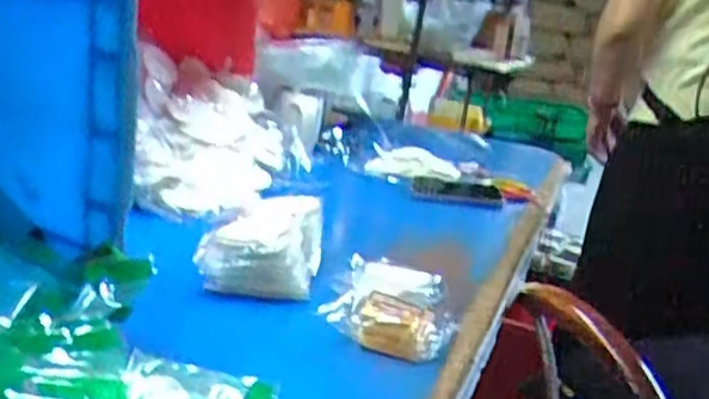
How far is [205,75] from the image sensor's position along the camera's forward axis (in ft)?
5.02

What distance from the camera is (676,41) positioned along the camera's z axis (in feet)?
3.44

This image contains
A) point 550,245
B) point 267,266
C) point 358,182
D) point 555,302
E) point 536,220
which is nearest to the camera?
point 267,266

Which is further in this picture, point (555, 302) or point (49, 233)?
point (555, 302)

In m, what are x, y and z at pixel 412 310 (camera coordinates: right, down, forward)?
(0.063, 0.119, 0.806)

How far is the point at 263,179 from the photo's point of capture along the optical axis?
1427 millimetres

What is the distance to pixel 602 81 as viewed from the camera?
1.26 metres

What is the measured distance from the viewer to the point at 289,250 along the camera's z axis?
35.77 inches

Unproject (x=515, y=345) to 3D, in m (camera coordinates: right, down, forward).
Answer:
(0.245, 0.224, 1.140)

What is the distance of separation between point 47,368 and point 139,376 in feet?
0.28

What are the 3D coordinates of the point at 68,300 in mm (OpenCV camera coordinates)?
(-266, 94, 694)

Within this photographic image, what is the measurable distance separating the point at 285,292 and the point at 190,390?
254mm

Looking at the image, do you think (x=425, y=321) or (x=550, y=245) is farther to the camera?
(x=550, y=245)

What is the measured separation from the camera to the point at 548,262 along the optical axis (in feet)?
6.88

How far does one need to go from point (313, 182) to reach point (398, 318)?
0.86 meters

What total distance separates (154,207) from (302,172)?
480 millimetres

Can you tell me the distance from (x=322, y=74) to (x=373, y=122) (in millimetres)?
196

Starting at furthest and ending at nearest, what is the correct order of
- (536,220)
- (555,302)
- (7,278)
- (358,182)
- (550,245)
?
1. (550,245)
2. (358,182)
3. (536,220)
4. (555,302)
5. (7,278)

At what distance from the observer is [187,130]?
1.44 m

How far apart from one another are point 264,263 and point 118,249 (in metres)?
0.19

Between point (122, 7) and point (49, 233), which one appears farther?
point (49, 233)

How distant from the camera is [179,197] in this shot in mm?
1221

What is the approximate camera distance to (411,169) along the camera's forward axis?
1689 mm
